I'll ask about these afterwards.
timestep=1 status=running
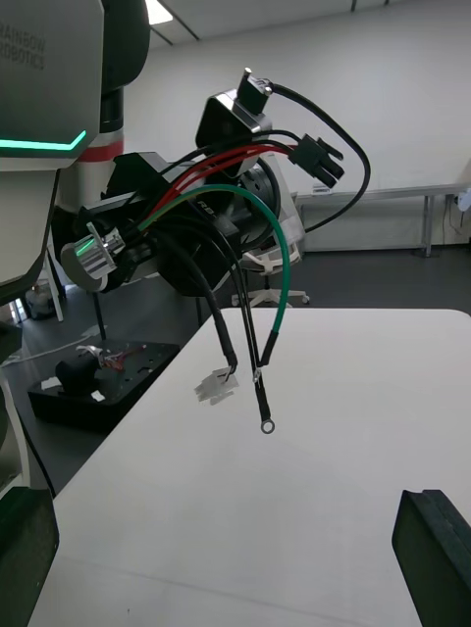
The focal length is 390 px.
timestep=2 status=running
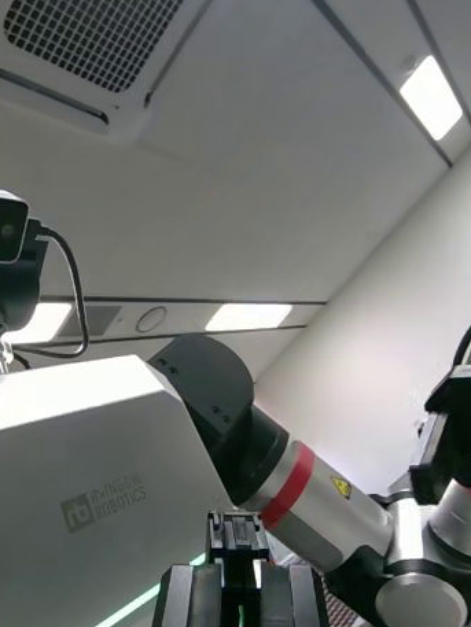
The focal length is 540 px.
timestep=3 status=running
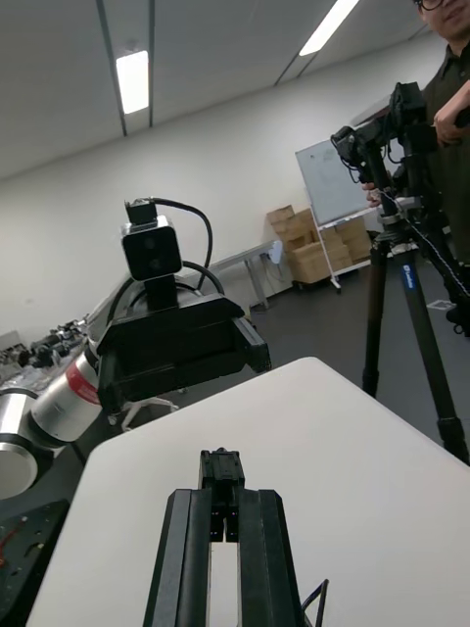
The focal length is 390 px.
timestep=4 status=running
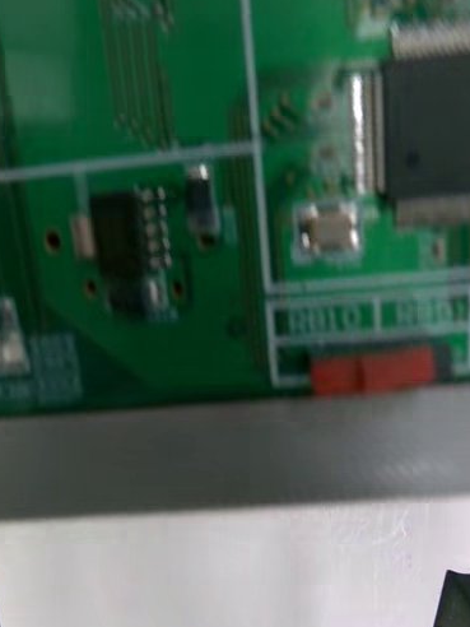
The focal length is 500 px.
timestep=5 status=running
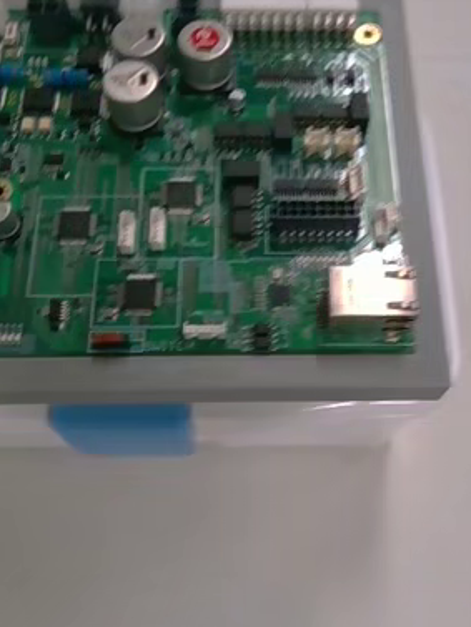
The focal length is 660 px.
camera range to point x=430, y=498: 0.313 m.
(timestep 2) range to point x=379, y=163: 4.020 m.
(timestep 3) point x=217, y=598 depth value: 0.514 m.
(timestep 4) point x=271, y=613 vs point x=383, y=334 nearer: Point x=383, y=334.
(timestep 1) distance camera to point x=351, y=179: 4.430 m.
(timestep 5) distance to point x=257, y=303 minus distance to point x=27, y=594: -0.105 m.
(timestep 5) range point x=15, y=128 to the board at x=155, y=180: 0.053 m.
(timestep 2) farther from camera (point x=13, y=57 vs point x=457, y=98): Point x=457, y=98.
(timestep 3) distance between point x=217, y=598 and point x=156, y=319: 0.441 m.
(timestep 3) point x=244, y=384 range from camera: 1.182 m.
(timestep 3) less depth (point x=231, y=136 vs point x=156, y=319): Point x=156, y=319.
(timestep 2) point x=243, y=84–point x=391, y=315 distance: 3.102 m.
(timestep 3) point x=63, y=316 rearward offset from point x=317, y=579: 4.197 m.
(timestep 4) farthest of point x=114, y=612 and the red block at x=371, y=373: Point x=114, y=612.
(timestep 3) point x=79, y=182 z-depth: 4.619 m.
